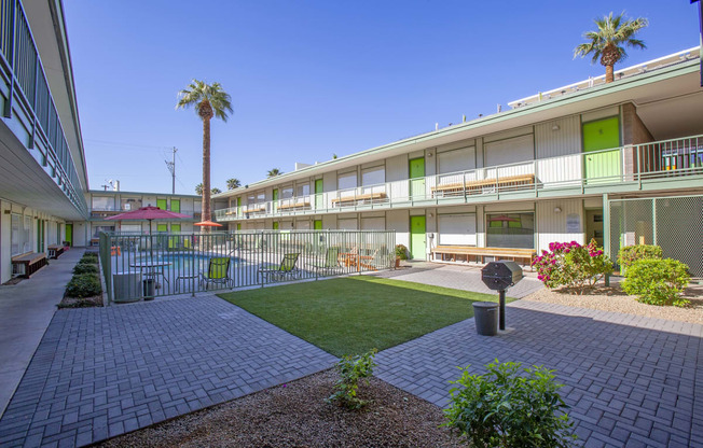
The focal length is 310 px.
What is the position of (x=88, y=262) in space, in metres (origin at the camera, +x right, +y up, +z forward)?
(-14.26, -2.08, 17.02)

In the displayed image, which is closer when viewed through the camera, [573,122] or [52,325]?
[52,325]

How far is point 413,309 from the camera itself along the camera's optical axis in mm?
7352

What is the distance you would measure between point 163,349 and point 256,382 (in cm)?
218

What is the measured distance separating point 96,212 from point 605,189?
48.0 meters

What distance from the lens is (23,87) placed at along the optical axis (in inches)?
152

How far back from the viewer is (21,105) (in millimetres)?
3510

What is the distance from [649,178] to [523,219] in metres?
4.31

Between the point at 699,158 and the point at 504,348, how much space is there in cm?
1382

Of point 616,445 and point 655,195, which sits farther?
point 655,195

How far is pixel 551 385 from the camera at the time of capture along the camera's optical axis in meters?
2.08

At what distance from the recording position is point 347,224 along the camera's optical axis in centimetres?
2281

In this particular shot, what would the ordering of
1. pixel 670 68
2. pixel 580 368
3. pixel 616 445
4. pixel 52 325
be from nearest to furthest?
pixel 616 445 < pixel 580 368 < pixel 52 325 < pixel 670 68

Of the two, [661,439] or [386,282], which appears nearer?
[661,439]

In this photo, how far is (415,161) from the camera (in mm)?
18203

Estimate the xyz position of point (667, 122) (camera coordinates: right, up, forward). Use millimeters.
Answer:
(13451, 4331, 13312)

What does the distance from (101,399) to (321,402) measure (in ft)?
8.07

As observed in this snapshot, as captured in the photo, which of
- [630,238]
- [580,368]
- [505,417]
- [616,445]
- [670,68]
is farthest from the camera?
[630,238]

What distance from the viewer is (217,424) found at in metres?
2.94

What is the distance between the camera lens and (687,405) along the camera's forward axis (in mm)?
3301

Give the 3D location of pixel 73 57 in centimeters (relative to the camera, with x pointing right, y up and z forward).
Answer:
(-648, 389, 730)

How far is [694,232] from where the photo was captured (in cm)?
1048

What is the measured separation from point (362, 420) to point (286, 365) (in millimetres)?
1695
